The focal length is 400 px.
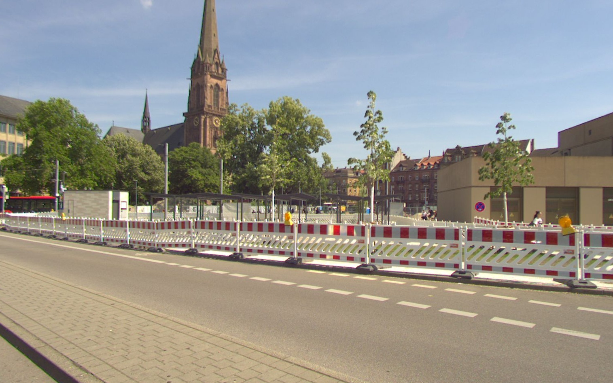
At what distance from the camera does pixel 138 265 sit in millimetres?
10680

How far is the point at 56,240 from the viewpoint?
20.9m

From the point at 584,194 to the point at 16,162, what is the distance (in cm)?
7869

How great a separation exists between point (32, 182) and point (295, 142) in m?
45.3

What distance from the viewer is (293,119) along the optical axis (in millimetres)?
68795

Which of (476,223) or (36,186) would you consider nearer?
(476,223)

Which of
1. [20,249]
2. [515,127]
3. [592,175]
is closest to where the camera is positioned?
[20,249]

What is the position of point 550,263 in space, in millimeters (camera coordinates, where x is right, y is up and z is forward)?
(7683, -2221, 12778)

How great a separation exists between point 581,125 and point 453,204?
1067 centimetres

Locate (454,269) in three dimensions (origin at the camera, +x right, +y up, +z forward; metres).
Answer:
(3.26, -1.68, 8.93)

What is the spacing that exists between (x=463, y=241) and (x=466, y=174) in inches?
652

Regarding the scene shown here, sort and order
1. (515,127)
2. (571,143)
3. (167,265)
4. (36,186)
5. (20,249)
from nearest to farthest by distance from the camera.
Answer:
(167,265) < (20,249) < (515,127) < (571,143) < (36,186)

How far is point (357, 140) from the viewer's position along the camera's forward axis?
1526cm

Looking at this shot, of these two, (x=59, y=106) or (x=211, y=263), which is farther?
(x=59, y=106)

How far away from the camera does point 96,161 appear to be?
76.5m

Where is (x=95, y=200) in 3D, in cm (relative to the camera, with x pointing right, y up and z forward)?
(-1599, -67, 3036)

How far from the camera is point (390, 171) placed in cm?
1499

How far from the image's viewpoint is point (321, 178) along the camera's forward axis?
72745mm

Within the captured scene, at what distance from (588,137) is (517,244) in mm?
24630

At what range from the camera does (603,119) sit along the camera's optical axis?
26.2 meters

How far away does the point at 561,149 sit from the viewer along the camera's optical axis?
3121 cm

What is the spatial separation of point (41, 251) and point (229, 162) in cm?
5600

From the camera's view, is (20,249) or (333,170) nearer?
(20,249)
